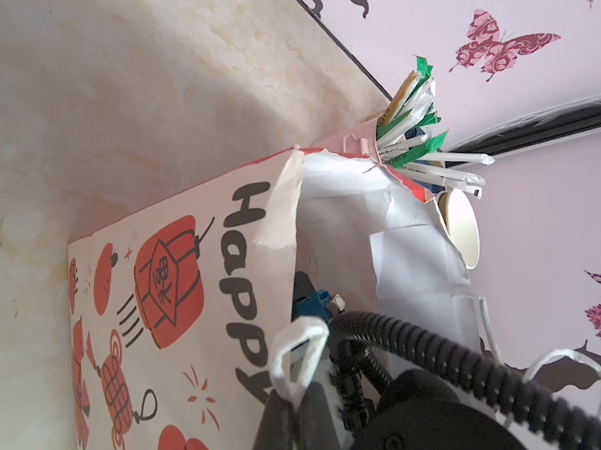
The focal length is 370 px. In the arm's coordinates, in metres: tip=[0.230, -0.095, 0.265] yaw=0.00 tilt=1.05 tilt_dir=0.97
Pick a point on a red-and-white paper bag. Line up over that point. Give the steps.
Red-and-white paper bag: pixel (170, 315)
Going straight down, the gripper lands at: (44, 363)
Offset right in the picture ≈ 0.001 m
Offset up in the picture ≈ 0.025 m
Picture right, in the arm's axes = (cos(yaw), sin(yaw)) = (cos(0.00), sin(0.00)) = (1.000, 0.000)
Picture up, in the arm's axes = (-sin(yaw), cos(yaw)) = (0.000, 1.000)
Move = offset right × picture right + offset up × picture up = 0.001 × (1.000, 0.000) + 0.025 × (0.000, 1.000) = (0.001, 0.025) m
New position = tip + move = (0.230, -0.095) + (0.001, 0.025) = (0.231, -0.070) m
Distance to move = √(0.001² + 0.025²) = 0.025 m
Lined up already (within 0.02 m)? 0.025 ≥ 0.02, so no
